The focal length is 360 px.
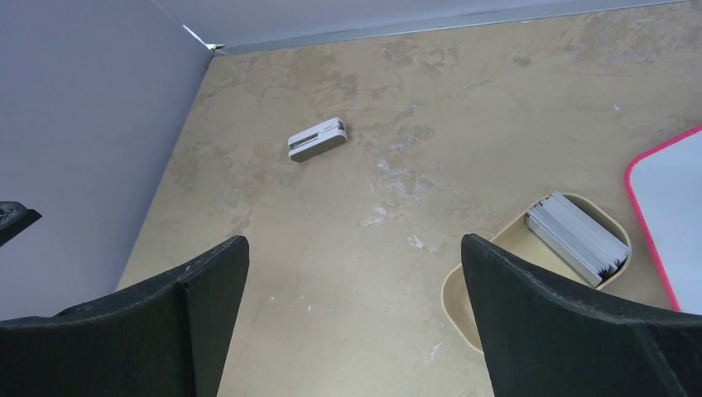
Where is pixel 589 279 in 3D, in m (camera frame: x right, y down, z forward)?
(0.226, 0.074, 0.349)

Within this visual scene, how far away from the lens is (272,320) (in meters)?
0.541

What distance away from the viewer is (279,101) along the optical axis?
692 mm

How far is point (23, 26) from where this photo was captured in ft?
1.999

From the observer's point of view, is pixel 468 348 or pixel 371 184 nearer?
pixel 468 348

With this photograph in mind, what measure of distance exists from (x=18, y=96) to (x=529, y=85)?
82.7cm

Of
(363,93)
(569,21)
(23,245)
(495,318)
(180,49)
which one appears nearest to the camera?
(495,318)

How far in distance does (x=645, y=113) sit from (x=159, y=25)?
91.6 centimetres

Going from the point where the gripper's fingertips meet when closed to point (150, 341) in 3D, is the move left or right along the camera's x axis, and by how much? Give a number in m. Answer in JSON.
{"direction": "left", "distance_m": 0.044}

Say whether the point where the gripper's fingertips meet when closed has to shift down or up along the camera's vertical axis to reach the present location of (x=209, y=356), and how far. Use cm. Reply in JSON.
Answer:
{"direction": "down", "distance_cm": 3.1}

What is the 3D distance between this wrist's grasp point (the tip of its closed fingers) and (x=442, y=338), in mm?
326

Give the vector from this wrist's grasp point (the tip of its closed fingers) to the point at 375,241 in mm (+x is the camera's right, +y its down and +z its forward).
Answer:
(26, 36, 354)

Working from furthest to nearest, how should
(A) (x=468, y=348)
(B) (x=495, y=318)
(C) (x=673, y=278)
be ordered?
(A) (x=468, y=348) > (C) (x=673, y=278) > (B) (x=495, y=318)

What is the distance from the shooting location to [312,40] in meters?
0.706

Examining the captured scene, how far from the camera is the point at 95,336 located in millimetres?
62

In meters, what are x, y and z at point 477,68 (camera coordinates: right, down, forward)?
(0.173, -0.198, 0.518)

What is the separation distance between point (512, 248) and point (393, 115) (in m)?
0.268

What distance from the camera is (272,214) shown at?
606 mm

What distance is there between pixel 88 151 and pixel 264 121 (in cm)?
36.3

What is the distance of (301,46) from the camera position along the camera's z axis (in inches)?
28.09

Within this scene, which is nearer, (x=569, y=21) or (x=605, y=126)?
(x=605, y=126)

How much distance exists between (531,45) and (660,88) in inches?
6.38

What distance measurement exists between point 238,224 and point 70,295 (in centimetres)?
40.4

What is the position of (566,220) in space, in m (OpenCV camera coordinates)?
(0.204, 0.015, 0.349)

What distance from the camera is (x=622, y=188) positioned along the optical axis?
0.388m

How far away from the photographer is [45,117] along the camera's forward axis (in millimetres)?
649

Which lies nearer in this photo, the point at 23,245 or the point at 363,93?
the point at 363,93
